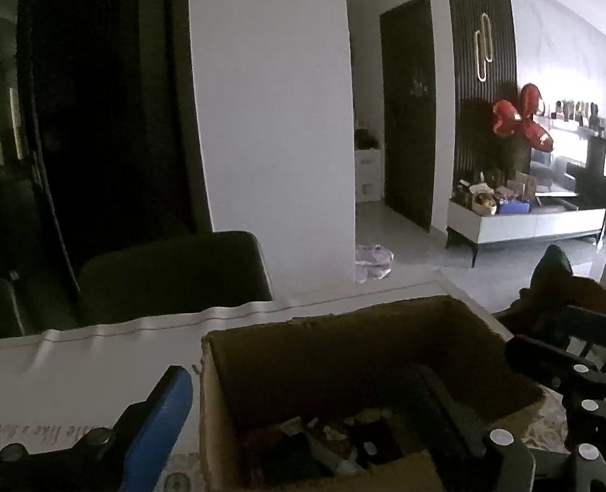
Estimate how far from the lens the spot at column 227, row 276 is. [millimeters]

598 millimeters

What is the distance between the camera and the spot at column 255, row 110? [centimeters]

115.0 centimeters

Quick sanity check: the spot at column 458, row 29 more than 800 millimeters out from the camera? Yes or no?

yes

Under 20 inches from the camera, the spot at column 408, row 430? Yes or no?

yes

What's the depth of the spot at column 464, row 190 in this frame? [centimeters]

218.5 centimeters

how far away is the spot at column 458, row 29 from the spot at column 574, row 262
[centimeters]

203.8 centimeters

